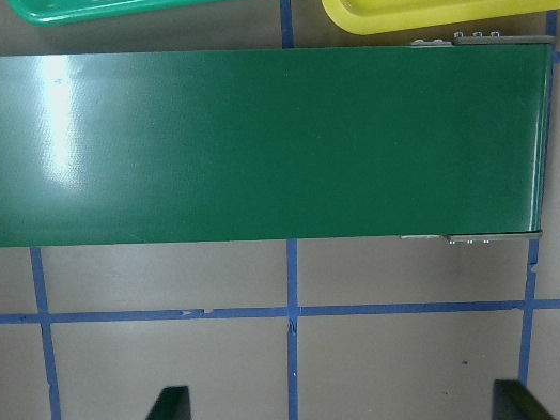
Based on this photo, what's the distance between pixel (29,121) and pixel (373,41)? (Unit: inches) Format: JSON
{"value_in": 11.5}

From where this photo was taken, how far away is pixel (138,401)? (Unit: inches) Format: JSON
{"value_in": 20.4}

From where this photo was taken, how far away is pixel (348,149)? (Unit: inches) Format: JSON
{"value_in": 15.5}

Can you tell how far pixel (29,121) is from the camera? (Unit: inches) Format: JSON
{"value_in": 15.5}

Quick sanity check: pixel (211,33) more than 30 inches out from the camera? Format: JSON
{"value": false}

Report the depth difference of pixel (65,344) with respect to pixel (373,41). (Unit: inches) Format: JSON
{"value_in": 2.6}

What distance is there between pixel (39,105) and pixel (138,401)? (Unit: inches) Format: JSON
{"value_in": 12.2}

